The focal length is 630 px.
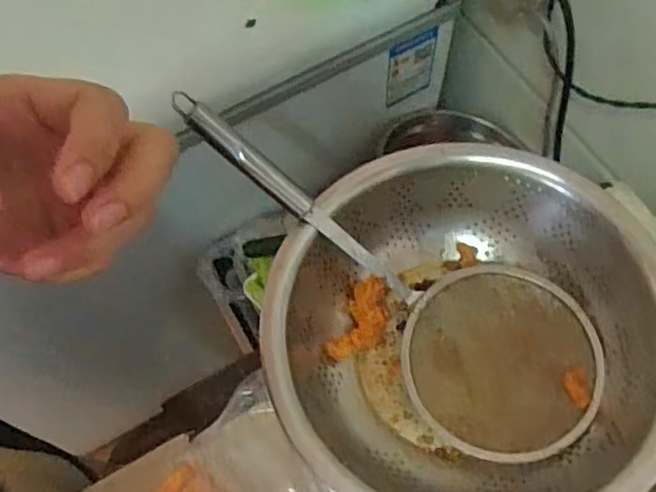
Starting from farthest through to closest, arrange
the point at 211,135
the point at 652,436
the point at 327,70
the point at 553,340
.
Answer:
the point at 327,70 > the point at 553,340 > the point at 211,135 > the point at 652,436

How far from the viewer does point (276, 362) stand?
15.96 inches

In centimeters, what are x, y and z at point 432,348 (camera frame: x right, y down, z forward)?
(7.9, 7.7, 47.7)

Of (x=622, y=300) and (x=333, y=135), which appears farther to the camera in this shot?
(x=333, y=135)

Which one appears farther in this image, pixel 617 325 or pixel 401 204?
pixel 401 204

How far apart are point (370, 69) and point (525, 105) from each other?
30.6cm

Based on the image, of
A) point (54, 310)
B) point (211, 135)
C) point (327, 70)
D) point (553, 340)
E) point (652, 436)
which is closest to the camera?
point (652, 436)

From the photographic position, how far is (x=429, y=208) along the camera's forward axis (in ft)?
1.63

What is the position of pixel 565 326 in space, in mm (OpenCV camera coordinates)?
(176, 60, 469)

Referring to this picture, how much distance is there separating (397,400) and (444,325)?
2.65 inches

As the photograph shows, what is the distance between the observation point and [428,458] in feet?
1.46

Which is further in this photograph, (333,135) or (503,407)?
(333,135)

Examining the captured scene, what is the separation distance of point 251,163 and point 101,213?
224mm

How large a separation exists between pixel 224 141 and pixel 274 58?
0.27 metres

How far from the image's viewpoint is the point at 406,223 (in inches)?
19.75

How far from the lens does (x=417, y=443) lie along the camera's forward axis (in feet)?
1.49

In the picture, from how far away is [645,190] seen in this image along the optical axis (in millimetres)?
612

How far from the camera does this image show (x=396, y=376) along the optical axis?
47.2 cm

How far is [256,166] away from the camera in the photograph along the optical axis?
1.427 feet

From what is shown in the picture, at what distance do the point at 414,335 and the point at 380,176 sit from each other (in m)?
0.12

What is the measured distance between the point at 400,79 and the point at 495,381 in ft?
1.40

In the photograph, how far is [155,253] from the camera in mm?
889

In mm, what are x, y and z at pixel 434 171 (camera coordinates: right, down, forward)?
(80, -56, 476)
